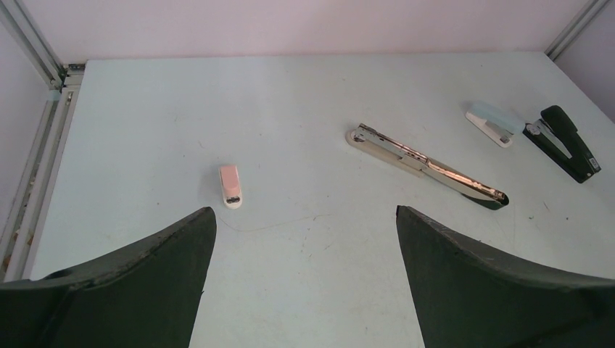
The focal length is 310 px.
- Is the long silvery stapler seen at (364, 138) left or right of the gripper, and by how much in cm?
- 10.0 cm to the right
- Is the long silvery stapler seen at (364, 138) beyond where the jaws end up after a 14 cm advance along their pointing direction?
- yep
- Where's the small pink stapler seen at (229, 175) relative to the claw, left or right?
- left
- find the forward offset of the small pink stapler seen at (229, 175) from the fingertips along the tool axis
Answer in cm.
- approx. 20.7 cm
